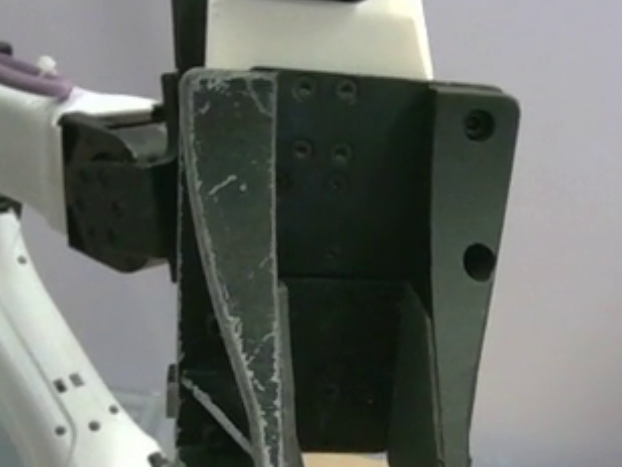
Relative to the camera, the spot at pixel (405, 319) is deeper than the spot at pixel (252, 321) by 32 mm.
Of the spot at pixel (256, 133) and the spot at pixel (349, 431), the camera is closer to the spot at pixel (256, 133).
Of the spot at pixel (139, 276) and the spot at pixel (419, 198), the camera is farther from the spot at pixel (139, 276).
The spot at pixel (405, 319) and the spot at pixel (252, 321) are 48 mm apart.
The depth at the spot at pixel (411, 135) is 216 mm.
The direct distance between the spot at pixel (349, 431) and the spot at pixel (419, 198) works out to 66 mm.
Taking depth into account, the spot at pixel (139, 276) and the spot at pixel (411, 135) are 581 mm apart.
